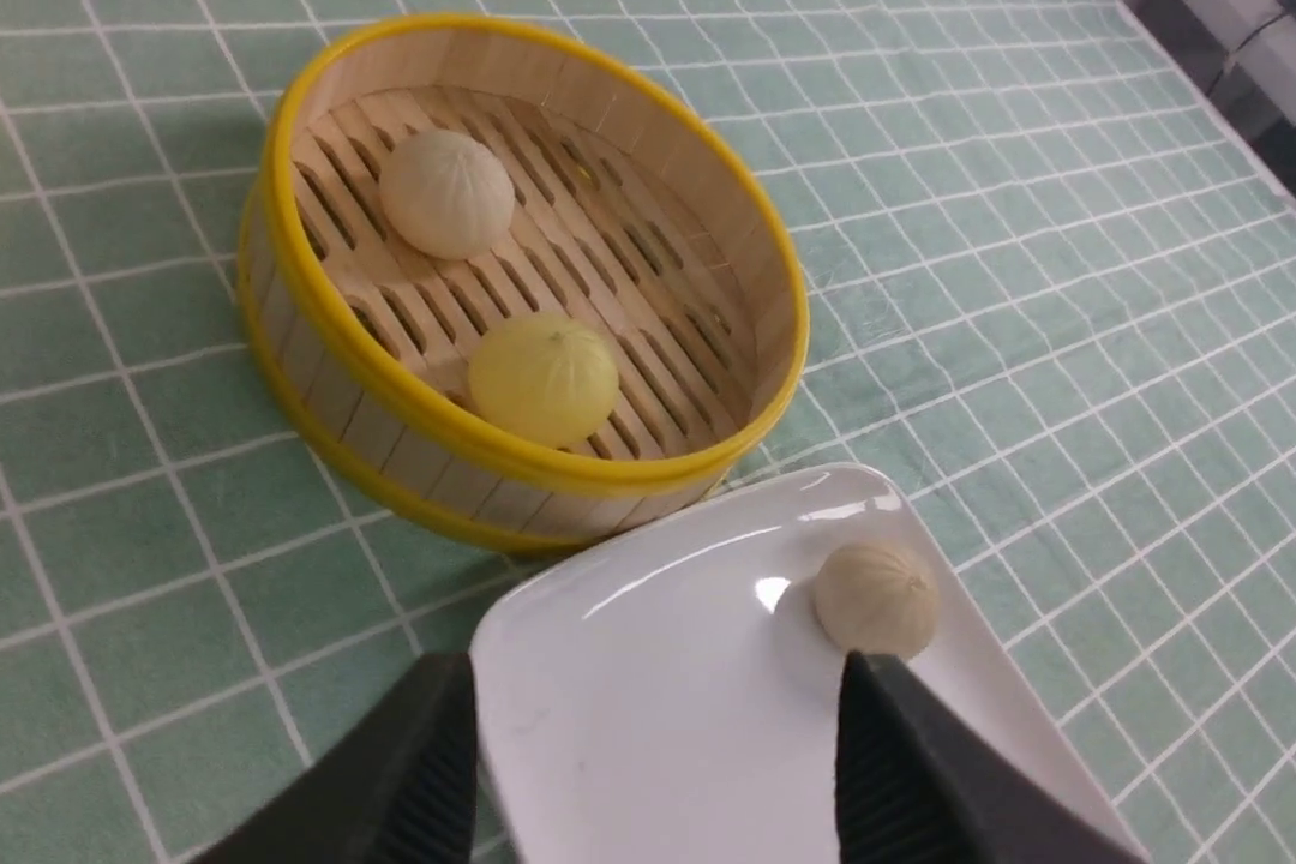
The green checked cloth located at (139, 604) is the target; the vertical direction the basket located at (646, 250) needs to travel in the image is down.
For the white plate located at (657, 661) to get to the green checked cloth located at (139, 604), it must be dragged across the image to the left.
To place the basket located at (646, 250) at the green checked cloth located at (139, 604), the robot would have to move it horizontally to the left in the image.
Along the image's vertical axis, the basket located at (646, 250) is displaced from the white plate located at (657, 661) in this direction: up.
